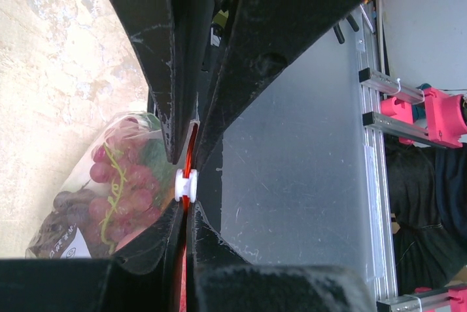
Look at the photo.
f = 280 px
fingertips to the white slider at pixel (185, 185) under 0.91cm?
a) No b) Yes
a
